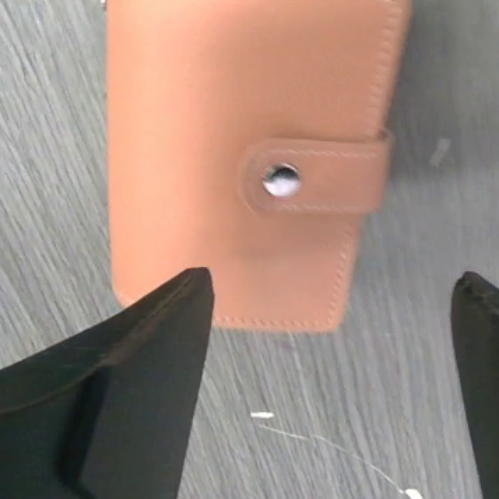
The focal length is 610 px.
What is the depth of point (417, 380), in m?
0.234
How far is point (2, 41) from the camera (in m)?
0.166
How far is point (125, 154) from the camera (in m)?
0.160
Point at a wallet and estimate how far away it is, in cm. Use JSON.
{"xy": [257, 41], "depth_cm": 14.7}
